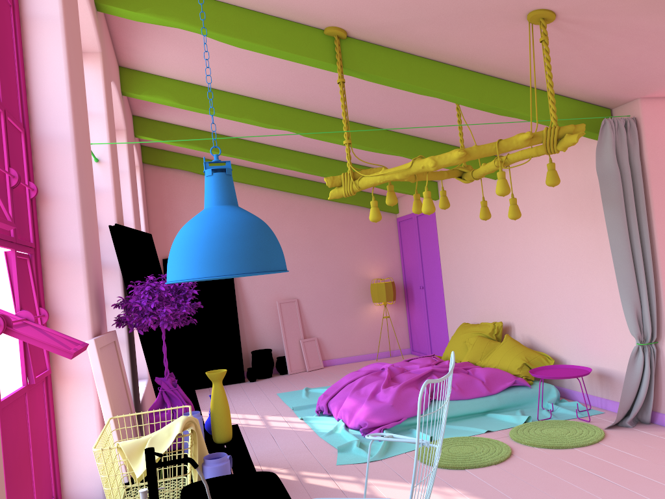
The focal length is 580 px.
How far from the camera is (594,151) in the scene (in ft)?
18.7

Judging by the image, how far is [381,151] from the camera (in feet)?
22.9

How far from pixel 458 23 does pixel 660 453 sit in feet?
12.0

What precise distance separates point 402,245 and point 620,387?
5551 mm

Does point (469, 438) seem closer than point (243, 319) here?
Yes

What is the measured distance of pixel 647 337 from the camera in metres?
5.12

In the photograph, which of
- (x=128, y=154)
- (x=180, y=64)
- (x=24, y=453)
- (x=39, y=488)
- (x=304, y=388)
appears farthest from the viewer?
(x=304, y=388)

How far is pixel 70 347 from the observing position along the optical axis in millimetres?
2206

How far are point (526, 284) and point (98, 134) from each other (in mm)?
5063

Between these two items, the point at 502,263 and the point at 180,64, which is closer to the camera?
the point at 180,64

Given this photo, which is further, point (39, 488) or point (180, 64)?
point (180, 64)

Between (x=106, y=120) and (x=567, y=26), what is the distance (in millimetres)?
3536

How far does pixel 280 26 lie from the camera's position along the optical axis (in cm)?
464

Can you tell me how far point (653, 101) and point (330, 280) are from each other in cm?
637

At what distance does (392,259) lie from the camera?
35.6 feet

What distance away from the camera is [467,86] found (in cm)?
504

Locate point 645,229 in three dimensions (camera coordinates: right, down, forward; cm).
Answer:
(275, -23, 507)

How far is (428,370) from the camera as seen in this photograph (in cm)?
632

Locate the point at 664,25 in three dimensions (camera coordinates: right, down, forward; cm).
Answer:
(228, -158, 395)

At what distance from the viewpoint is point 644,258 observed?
16.7 ft

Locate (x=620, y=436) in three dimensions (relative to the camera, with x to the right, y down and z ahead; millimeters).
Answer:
(2509, 1568, 5016)

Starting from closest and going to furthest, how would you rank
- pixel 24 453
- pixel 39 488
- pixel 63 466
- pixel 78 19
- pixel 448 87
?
pixel 24 453 < pixel 39 488 < pixel 63 466 < pixel 78 19 < pixel 448 87

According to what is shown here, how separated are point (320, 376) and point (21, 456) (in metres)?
7.41
